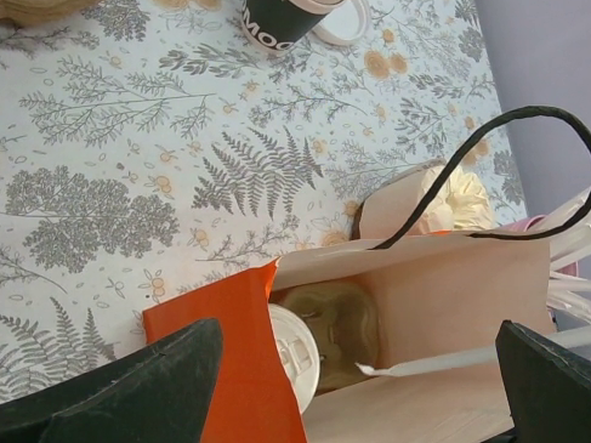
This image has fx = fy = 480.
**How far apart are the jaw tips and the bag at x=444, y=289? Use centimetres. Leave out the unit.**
25.8

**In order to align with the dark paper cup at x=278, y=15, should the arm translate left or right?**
left

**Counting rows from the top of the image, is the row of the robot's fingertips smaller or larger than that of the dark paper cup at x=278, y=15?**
larger

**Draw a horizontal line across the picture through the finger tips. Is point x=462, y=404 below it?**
yes

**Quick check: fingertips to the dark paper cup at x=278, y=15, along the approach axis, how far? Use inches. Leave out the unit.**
16.2

